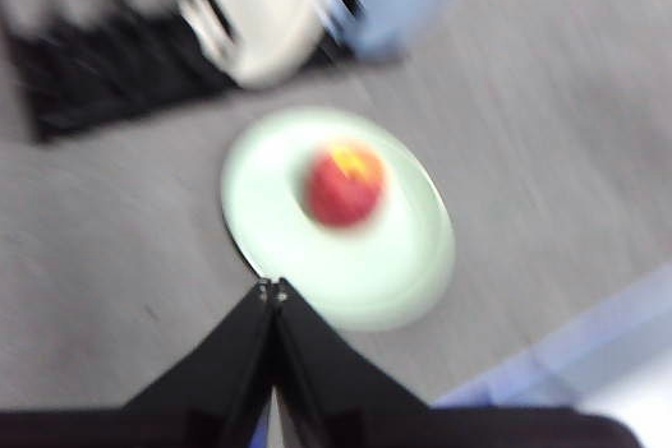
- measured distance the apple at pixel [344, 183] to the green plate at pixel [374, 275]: 0.086 meters
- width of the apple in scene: 0.066 meters
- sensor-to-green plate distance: 0.502 meters
